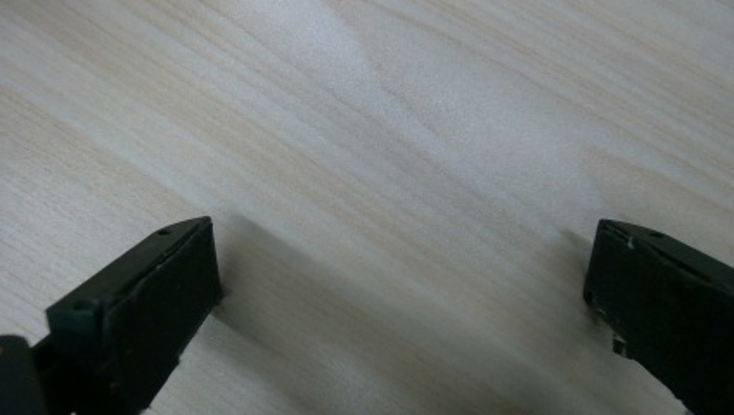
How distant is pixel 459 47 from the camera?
0.338ft

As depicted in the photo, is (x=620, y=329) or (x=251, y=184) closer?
(x=620, y=329)

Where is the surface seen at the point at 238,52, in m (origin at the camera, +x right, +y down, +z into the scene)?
(-0.035, -0.043, 0.104)

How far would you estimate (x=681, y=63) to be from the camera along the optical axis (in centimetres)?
10.2

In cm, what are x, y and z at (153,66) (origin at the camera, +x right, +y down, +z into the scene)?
(-5.9, -3.9, 10.3)

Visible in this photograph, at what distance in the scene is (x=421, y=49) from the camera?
103 mm

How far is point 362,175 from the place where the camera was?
0.100 m

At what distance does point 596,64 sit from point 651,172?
3.3 cm

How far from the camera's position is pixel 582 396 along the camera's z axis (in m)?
0.094

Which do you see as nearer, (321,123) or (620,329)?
(620,329)

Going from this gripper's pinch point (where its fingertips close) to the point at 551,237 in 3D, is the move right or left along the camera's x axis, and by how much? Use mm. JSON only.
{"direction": "right", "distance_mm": 40}

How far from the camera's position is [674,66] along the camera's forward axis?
0.334 ft

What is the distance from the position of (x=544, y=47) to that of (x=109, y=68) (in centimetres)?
12.0

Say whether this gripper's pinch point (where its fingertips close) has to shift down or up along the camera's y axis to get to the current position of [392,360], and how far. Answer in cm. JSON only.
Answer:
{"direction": "down", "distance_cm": 3.3}

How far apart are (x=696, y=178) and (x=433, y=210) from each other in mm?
71

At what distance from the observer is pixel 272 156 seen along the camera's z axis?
3.97 inches

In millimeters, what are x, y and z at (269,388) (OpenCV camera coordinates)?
(-25, 46, 95)

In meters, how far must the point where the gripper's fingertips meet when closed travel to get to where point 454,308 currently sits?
0.029

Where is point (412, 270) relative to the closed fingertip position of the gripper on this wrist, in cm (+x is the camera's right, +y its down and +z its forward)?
(0.3, 1.0, -1.5)

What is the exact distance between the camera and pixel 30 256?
0.099 m

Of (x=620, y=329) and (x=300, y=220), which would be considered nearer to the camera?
(x=620, y=329)

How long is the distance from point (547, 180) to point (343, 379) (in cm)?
7.4

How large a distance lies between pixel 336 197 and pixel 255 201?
22mm

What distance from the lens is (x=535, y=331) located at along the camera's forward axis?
3.78 inches

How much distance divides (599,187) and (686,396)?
0.054m
